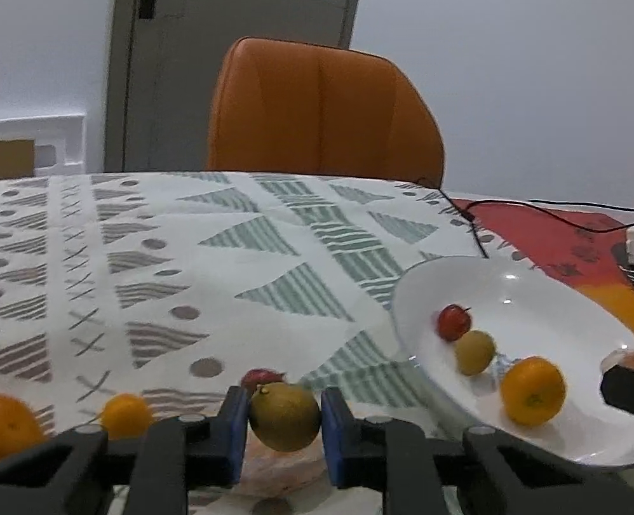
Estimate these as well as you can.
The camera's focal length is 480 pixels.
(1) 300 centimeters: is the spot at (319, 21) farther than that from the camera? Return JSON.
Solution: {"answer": false}
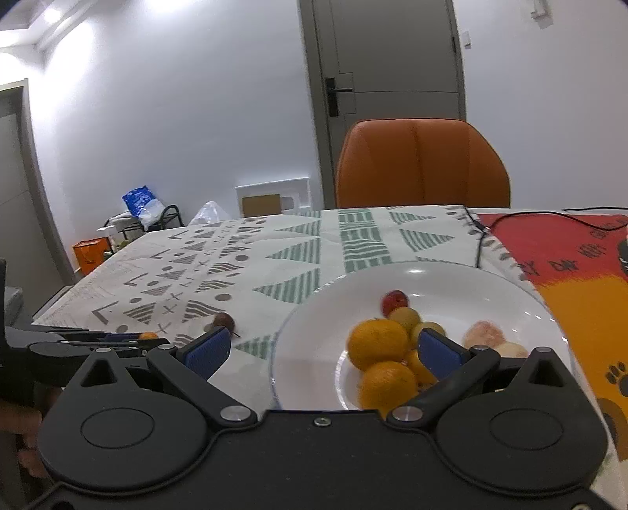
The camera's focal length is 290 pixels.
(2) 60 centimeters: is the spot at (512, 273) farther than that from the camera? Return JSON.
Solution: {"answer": false}
